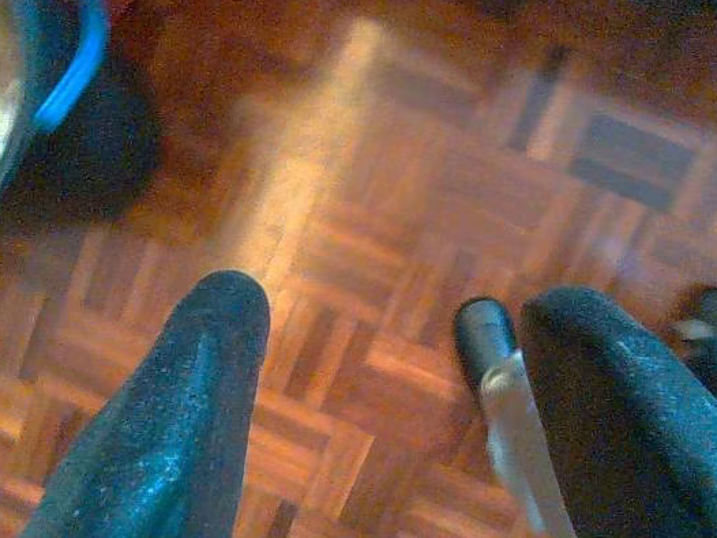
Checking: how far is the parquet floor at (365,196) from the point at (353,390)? about 24.4 centimetres
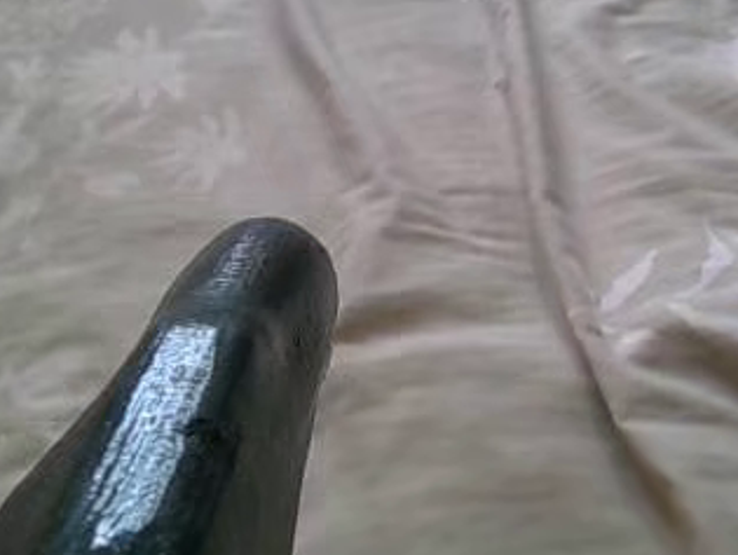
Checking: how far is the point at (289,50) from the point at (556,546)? about 37.6 centimetres
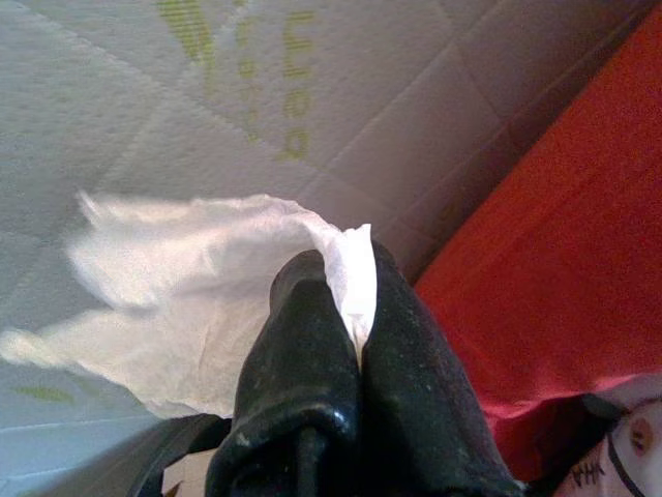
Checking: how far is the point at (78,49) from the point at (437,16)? about 16.2 centimetres
